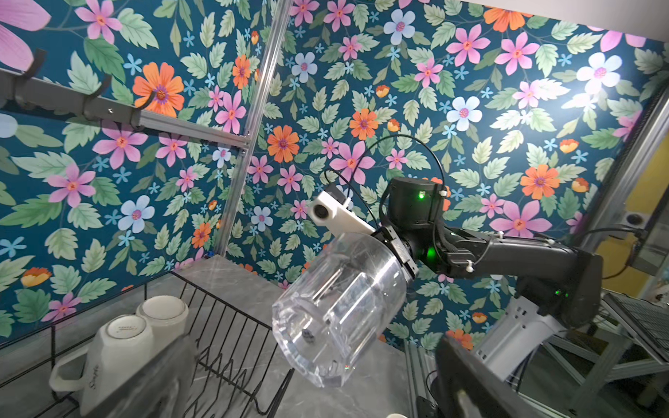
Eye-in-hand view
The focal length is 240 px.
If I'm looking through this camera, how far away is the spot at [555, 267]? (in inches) Its depth is about 15.9 inches.
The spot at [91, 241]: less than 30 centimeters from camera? No
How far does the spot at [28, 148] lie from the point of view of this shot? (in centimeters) The camera is 33.1 centimeters from the spot at [28, 148].
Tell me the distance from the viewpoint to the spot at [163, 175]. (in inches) Roughly 22.6 inches from the viewpoint.
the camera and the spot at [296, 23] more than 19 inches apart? Yes
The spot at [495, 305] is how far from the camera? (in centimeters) That's 76.3 centimeters.
